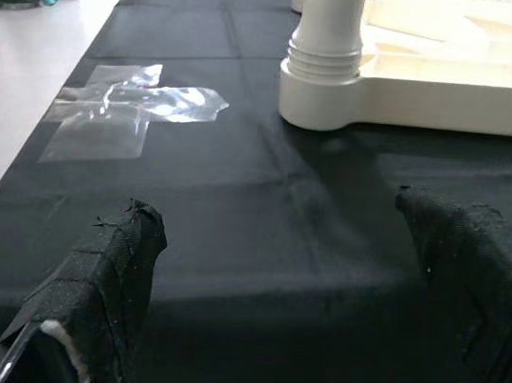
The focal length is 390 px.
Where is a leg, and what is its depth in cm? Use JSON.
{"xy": [319, 71], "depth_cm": 22.1}
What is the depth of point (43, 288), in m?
0.064
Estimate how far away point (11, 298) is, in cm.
12.9
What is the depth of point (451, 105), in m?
0.238
